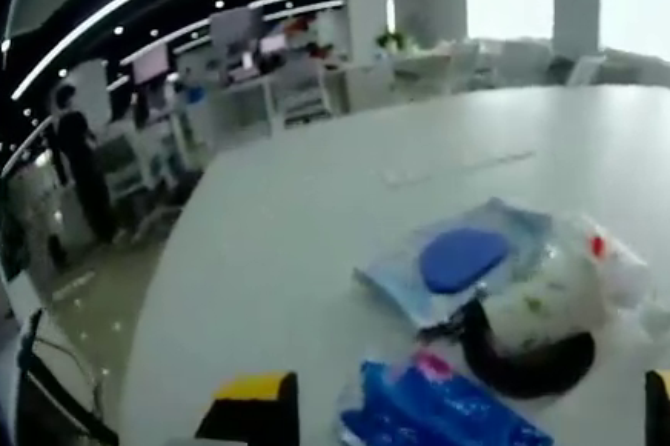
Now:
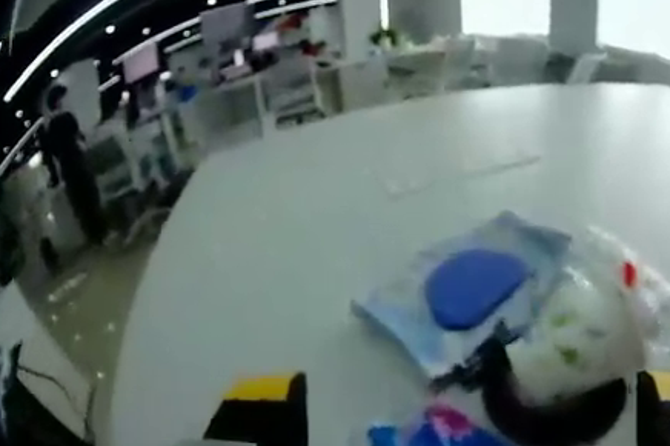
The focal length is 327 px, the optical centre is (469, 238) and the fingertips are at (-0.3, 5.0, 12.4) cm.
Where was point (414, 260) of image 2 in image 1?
[409, 237]
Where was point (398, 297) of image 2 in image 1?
[395, 265]
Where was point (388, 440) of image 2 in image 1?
[378, 377]
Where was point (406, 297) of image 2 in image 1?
[402, 265]
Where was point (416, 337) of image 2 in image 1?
[409, 300]
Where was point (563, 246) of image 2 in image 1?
[543, 226]
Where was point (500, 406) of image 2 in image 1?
[478, 357]
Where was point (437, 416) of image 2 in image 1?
[422, 361]
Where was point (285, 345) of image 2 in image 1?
[290, 317]
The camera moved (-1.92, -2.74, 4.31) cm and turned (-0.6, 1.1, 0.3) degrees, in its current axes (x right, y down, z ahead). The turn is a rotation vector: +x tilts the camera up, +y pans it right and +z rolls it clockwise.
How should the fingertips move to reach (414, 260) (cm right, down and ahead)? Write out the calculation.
Match in image 1: (409, 237)
Lens distortion: small
Without the rotation = (409, 237) rotated by (0.6, -1.1, -0.3) degrees = (402, 234)
Parallax in y = 234 − 260 = -26 px
Pixels from centre = 234 − 238 = -4 px
Depth = (focal length × move down − pixels from centre × move ahead) / parallax = (327 × (-2.74) − (-4) × 4.31) / (-26) = (-895.98 − (-17.24)) / (-26) = -878.74 / (-26) = 33.8 cm
Right of the camera = (x − centre x) × depth / focal length = (414 − 469) × 33.8 / 327 = -5.7 cm
Down from the camera = (y − centre y) × depth / focal length = (260 − 238) × 33.8 / 327 = 2.3 cm
From the fingertips = (right, down, depth) − fingertips = (-5.7, 2.3, 33.8) − (-0.3, 5.0, 12.4) = (-5.4, -2.7, 21.4) cm
Is that point where the fingertips would close? no
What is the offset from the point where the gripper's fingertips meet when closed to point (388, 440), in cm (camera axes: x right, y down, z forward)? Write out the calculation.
Match in image 1: (378, 377)
Lens distortion: too large to triangulate
Estimated depth ≈ 16.1 cm
Right of the camera ≈ -4.8 cm
Down from the camera ≈ 11.9 cm
From the fingertips = (right, down, depth) − fingertips = (-4.8, 11.9, 16.1) − (-0.3, 5.0, 12.4) = (-4.5, 6.9, 3.7) cm
Is that point where the fingertips would close? no
